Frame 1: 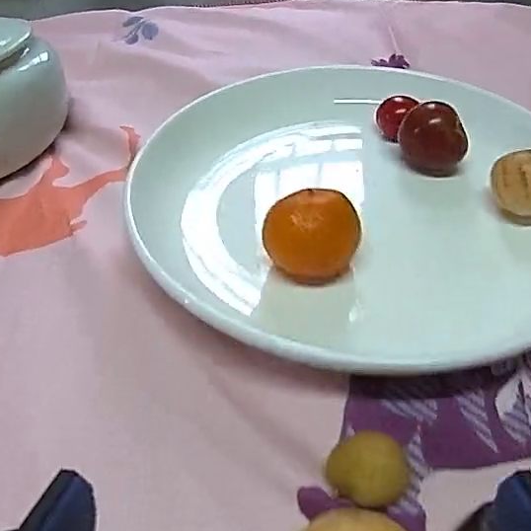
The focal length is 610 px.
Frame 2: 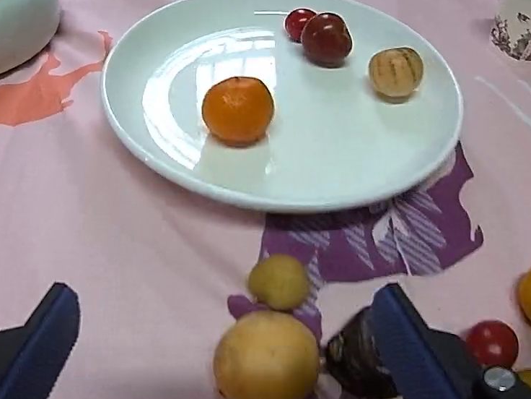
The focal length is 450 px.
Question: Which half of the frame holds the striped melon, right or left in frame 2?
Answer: Right

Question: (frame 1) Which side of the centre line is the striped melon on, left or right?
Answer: Right

